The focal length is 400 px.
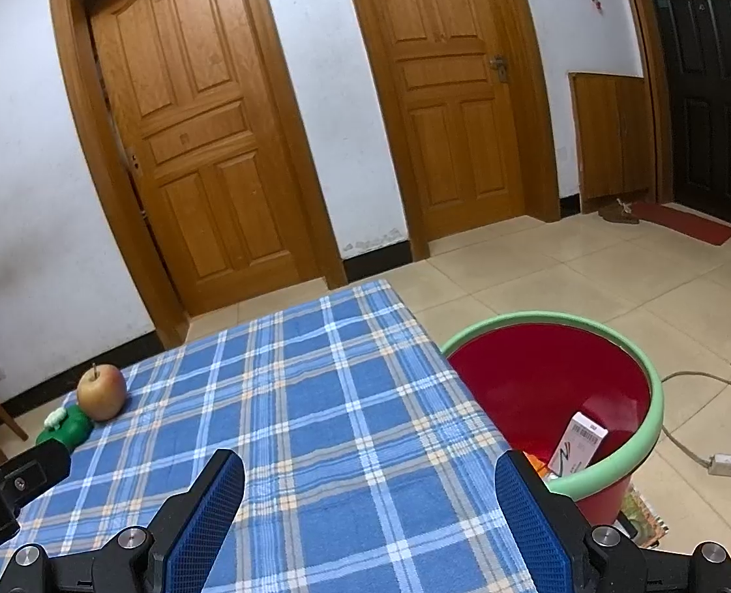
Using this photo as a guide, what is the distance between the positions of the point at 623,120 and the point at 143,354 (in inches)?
121.86

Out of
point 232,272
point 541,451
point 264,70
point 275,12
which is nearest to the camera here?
point 541,451

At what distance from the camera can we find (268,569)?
0.693 feet

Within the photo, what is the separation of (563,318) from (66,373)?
2288mm

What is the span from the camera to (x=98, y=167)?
1.450 meters

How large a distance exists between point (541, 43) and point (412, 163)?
1.077 meters

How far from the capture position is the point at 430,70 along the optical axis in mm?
1902

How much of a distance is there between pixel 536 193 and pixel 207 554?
2483 millimetres

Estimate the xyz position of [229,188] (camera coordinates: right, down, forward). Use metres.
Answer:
(-0.679, -0.558, 1.903)

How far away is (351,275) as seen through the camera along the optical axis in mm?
2002

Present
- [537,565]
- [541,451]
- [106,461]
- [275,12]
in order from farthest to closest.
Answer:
[275,12], [541,451], [106,461], [537,565]

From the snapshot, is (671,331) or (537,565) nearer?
(537,565)

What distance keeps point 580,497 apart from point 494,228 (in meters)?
2.183

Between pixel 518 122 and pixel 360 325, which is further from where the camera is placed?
pixel 518 122

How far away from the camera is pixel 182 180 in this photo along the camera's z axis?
184.0 cm

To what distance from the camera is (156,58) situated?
1555mm

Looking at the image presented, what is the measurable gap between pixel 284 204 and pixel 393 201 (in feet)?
1.780

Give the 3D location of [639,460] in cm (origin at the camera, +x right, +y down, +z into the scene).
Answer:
(20.3, 11.4, 22.9)

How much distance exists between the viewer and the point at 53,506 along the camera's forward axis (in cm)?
28.9

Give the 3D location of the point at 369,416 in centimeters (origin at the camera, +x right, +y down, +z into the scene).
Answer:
(0.3, 10.0, 32.7)

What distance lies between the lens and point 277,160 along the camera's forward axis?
74.23 inches

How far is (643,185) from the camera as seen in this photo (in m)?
2.232

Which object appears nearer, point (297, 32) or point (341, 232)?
point (297, 32)
